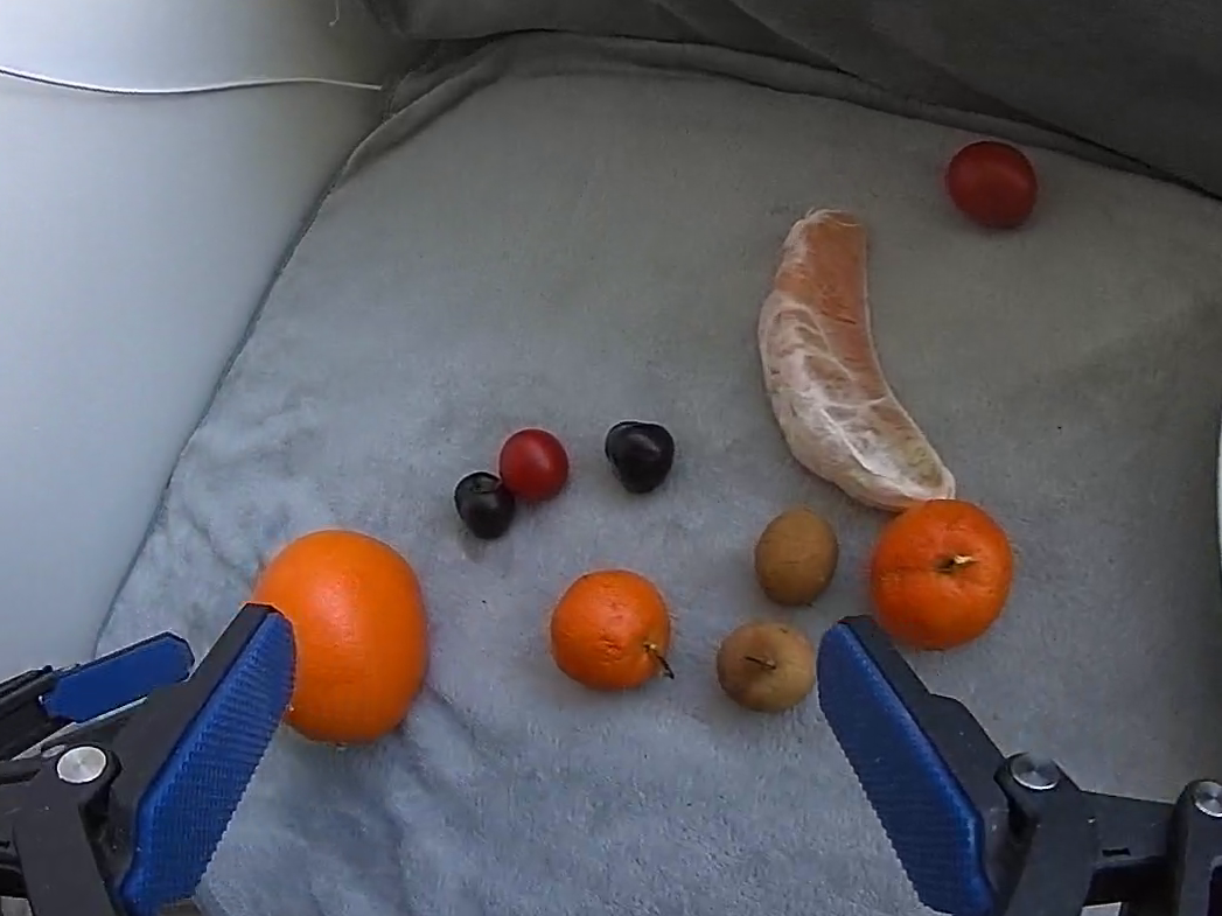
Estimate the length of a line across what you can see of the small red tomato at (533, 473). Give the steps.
Physical size ≈ 2.6 cm
Opposite edges: (533, 428), (533, 503)
Apparent size = 503 - 428 = 75 px
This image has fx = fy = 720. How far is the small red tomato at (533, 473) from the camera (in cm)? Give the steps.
Depth = focal length * physical size / apparent size = 720 * 2.6 / 75 = 25.0 cm
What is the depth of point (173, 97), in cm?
31.5
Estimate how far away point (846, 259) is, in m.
0.225
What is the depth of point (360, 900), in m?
0.219
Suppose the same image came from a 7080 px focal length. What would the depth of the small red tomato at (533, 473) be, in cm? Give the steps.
Depth = focal length * physical size / apparent size = 7080 * 2.6 / 75 = 245.4 cm
